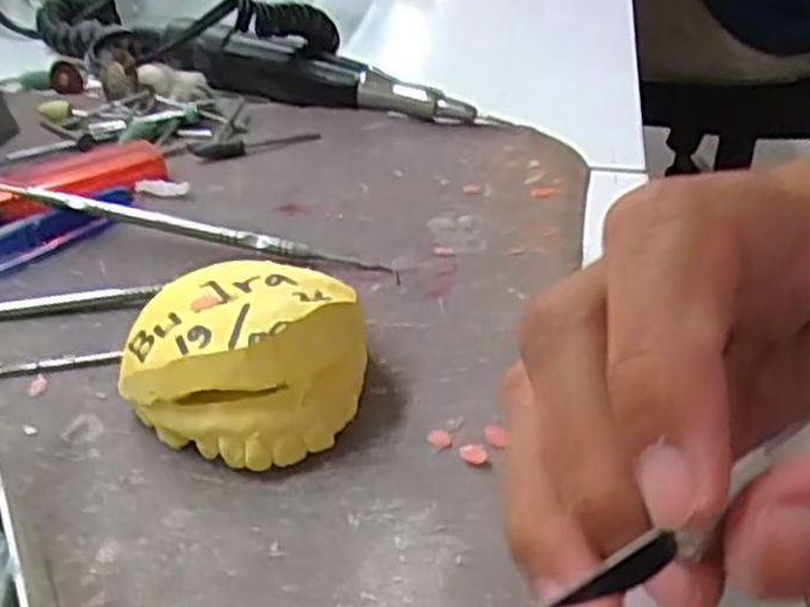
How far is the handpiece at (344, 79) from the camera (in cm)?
38.6
